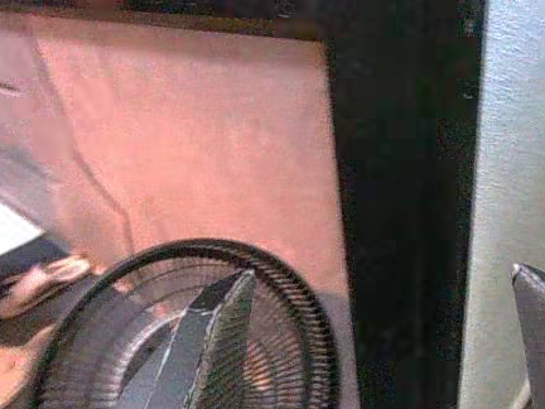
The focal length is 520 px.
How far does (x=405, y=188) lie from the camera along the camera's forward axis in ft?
1.576

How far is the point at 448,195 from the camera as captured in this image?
45.3 centimetres

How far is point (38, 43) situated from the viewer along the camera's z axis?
3.282 feet

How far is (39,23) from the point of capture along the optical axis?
0.959m

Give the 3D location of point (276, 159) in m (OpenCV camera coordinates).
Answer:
(0.007, -0.058, 0.671)

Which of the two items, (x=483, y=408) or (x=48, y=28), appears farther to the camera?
(x=48, y=28)

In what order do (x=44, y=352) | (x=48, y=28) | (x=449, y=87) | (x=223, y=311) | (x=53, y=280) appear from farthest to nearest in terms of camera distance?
(x=53, y=280) > (x=48, y=28) > (x=44, y=352) > (x=449, y=87) > (x=223, y=311)

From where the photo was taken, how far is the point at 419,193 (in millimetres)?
470

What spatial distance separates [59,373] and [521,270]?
501 mm

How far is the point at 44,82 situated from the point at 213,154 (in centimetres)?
49.2

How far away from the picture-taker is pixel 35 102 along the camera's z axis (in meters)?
1.143

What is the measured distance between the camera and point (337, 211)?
63.9 centimetres

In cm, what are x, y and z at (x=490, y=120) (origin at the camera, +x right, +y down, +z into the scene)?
(17.9, -6.9, 41.1)

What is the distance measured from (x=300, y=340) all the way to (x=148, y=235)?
56.3 cm

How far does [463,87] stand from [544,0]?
104 mm

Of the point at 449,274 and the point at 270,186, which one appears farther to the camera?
the point at 270,186

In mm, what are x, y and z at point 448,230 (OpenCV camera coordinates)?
(165, 24, 469)

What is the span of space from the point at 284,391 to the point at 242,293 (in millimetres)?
526

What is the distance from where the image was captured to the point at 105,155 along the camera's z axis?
103.3 cm

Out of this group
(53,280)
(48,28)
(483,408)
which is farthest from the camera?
(53,280)

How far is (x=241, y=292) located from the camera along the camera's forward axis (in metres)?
0.102

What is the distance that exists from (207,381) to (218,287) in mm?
27
